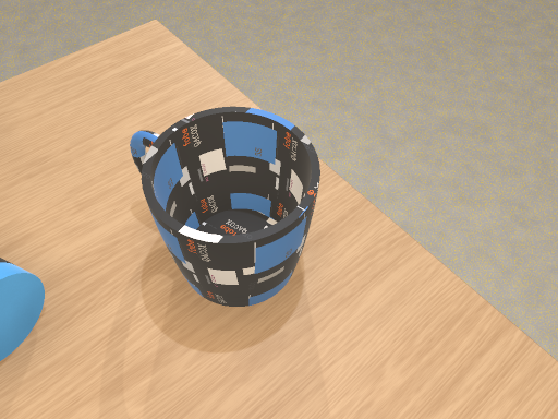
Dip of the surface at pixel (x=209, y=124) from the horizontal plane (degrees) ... 89
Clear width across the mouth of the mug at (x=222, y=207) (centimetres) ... 9
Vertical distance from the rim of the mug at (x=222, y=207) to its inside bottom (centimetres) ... 9
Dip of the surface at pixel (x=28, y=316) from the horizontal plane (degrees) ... 90
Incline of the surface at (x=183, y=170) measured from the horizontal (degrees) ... 87
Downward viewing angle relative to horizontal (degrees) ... 55
